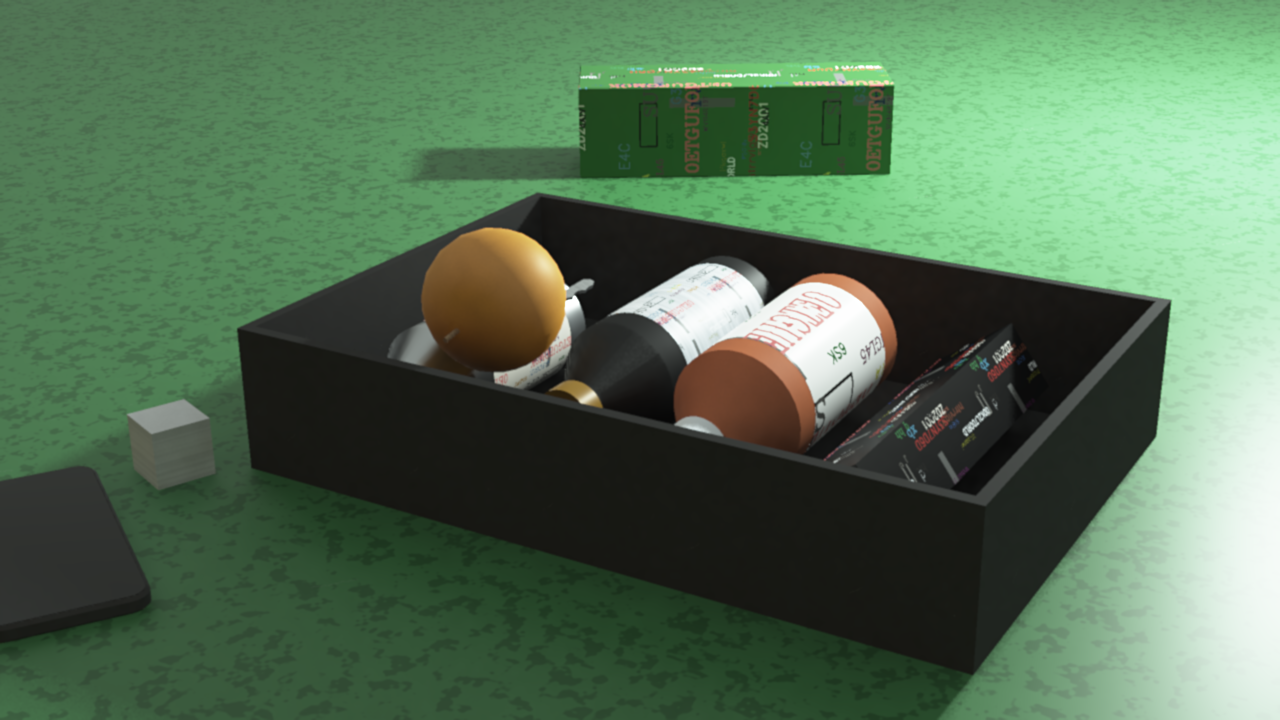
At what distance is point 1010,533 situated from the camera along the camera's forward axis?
700mm

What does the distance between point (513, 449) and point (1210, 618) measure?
0.306 m

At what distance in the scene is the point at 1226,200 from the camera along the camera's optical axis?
4.187 feet

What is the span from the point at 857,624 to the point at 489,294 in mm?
237

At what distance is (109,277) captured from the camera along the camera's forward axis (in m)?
1.143

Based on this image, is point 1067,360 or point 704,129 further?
point 704,129

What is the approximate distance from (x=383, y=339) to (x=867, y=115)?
528mm

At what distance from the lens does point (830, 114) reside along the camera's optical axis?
132.8cm

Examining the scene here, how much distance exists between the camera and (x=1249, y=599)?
2.445 feet

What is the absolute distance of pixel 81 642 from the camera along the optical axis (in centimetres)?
72.2

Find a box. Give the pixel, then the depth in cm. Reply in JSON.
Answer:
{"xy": [735, 120], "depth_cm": 132.8}

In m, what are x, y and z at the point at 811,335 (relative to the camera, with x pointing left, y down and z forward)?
(-0.082, -0.012, 0.836)

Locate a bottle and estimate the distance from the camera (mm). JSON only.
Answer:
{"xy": [791, 366], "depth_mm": 812}

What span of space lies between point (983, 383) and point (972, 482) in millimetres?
49

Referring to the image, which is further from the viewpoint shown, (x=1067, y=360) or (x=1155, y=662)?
(x=1067, y=360)

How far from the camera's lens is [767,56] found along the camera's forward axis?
1.737m

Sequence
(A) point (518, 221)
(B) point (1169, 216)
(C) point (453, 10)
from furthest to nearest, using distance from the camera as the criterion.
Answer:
(C) point (453, 10), (B) point (1169, 216), (A) point (518, 221)

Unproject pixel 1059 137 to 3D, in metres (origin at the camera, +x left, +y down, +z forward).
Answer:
(-0.346, -0.184, 1.443)

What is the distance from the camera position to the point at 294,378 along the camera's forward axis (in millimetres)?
837
